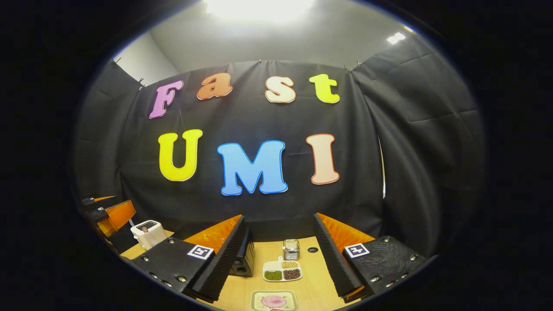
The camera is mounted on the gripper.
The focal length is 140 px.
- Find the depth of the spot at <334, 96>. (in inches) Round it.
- Somewhere near 30 in.
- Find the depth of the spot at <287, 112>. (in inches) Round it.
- Somewhere near 29 in.
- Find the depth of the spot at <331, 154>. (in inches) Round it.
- Somewhere near 29 in.
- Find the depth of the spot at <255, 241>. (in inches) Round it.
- Somewhere near 26 in.
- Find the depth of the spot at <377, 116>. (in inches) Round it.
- Somewhere near 26 in.
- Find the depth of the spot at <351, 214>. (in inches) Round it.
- Somewhere near 27 in.
